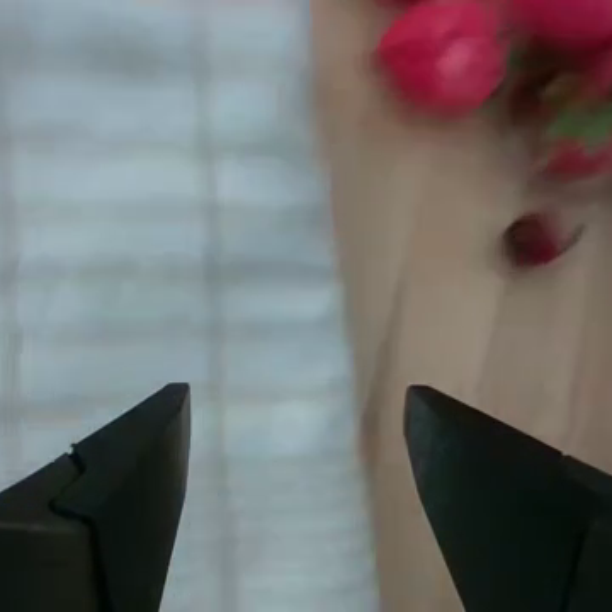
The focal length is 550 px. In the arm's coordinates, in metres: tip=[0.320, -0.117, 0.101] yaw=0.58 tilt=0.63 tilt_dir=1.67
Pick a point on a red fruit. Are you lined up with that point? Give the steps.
Red fruit: pixel (439, 50)
Where the gripper would land if it went straight down: (211, 413)
Offset right in the picture: about 0.077 m
Offset up in the picture: about 0.131 m
Picture right, in the arm's axes = (cos(yaw), sin(yaw)) = (cos(0.58), sin(0.58)) = (0.836, 0.548)
Picture up, in the arm's axes = (-sin(yaw), cos(yaw)) = (-0.548, 0.836)
Move = offset right * picture right + offset up * picture up = 0.077 * (0.836, 0.548) + 0.131 * (-0.548, 0.836) = (-0.007, 0.152) m
Target = tip + move = (0.320, -0.117) + (-0.007, 0.152) = (0.313, 0.035) m
Distance to move = sqrt((-0.007)^2 + 0.152^2) = 0.152 m
Lined up (within 0.02 m)? 0.152 >= 0.02, so no
